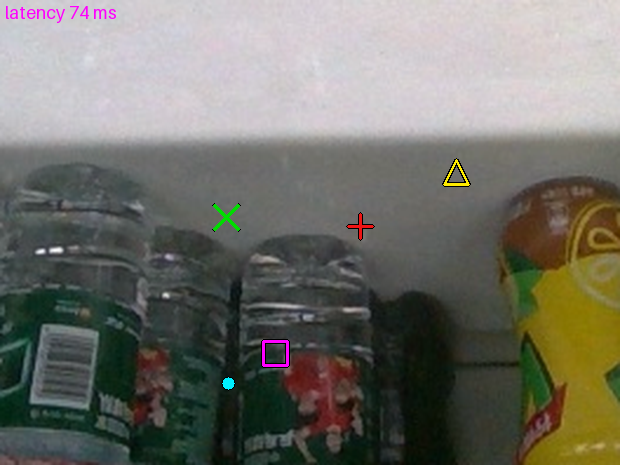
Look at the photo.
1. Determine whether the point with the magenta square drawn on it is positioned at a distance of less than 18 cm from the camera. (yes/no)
no
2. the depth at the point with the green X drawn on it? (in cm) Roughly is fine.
around 46 cm
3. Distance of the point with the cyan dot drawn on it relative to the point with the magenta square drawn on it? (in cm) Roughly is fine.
around 4 cm
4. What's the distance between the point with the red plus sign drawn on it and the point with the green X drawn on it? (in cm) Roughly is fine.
around 7 cm
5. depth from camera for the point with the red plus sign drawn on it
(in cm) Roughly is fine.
around 46 cm
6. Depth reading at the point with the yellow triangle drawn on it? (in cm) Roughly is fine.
around 42 cm
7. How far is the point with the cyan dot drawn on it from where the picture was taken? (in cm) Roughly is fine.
around 47 cm
